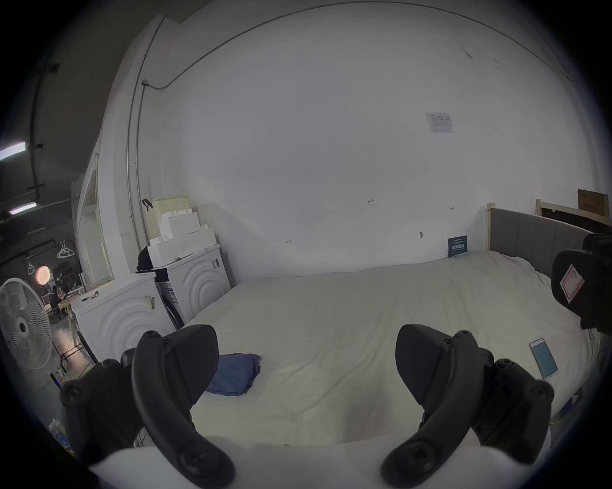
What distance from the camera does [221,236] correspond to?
61.17 inches

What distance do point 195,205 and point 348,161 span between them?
1464mm

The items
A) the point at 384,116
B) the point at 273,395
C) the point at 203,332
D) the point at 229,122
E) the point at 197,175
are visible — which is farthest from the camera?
the point at 197,175

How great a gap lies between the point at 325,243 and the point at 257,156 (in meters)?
0.87

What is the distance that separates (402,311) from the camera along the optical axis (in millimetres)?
654

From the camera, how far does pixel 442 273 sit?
843mm

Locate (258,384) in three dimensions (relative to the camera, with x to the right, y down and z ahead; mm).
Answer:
(-150, 439, 451)

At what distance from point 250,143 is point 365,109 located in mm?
923

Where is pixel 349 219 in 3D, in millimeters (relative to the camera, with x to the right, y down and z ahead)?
(300, -181, 1233)

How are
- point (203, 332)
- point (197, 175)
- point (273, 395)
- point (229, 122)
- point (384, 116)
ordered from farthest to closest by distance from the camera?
point (197, 175), point (229, 122), point (384, 116), point (273, 395), point (203, 332)

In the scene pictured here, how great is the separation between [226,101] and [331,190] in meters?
1.31

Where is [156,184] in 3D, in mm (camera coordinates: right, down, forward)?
(-1728, -707, 1556)

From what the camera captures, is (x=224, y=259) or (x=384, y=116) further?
(x=224, y=259)

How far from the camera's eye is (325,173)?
1.20m

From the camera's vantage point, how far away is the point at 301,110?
3.667 feet

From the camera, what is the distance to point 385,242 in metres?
1.20

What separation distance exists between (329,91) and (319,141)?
434mm

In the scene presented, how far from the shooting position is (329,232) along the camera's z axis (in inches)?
50.86

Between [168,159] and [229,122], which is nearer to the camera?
[229,122]

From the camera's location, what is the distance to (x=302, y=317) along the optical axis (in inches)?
31.04

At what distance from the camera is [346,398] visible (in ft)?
1.18

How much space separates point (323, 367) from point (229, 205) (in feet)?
4.62

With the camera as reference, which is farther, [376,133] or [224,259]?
[224,259]
